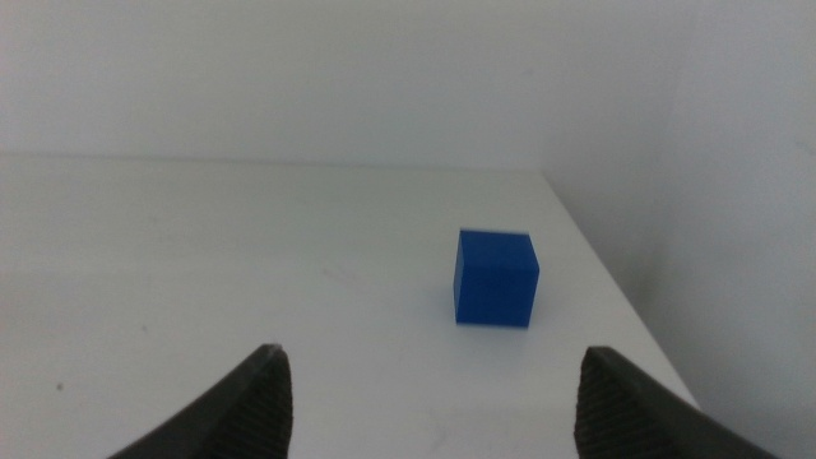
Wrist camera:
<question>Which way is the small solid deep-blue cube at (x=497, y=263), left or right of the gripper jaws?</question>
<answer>right</answer>
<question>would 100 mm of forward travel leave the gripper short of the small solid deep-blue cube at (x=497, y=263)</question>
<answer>yes</answer>
